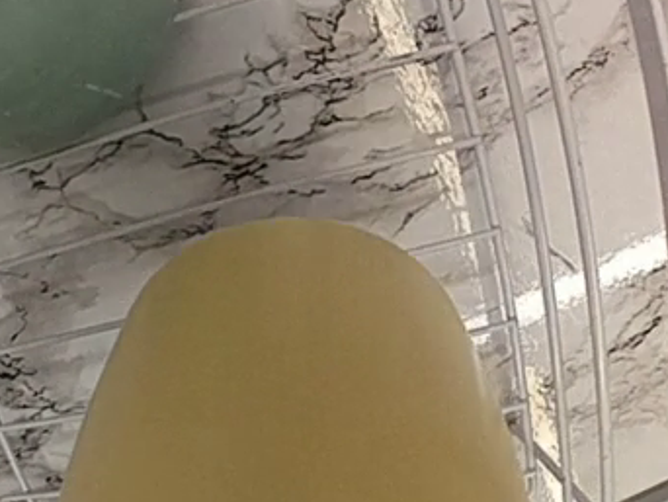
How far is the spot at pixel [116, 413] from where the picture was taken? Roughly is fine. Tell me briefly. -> About 91 millimetres.
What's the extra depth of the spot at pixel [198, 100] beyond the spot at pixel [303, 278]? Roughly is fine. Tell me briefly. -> 107 millimetres, approximately.
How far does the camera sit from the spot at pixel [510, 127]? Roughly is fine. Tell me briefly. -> About 218 millimetres from the camera.
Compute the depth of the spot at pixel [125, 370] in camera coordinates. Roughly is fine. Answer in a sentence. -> It's about 101 millimetres away.
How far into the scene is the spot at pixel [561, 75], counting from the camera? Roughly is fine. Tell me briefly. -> 211 millimetres from the camera.
